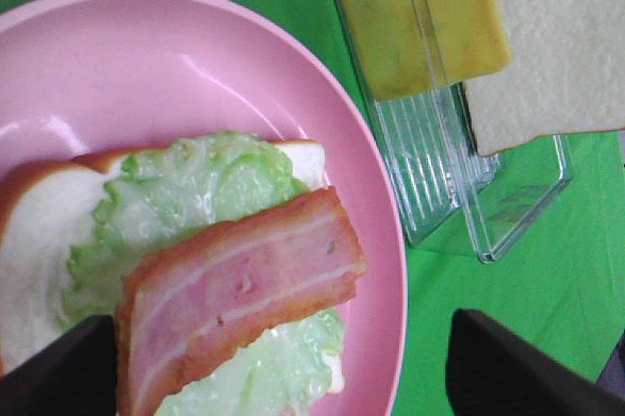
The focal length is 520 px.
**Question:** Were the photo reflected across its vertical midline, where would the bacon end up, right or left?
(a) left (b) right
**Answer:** (b) right

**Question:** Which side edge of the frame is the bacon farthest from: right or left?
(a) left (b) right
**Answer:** (b) right

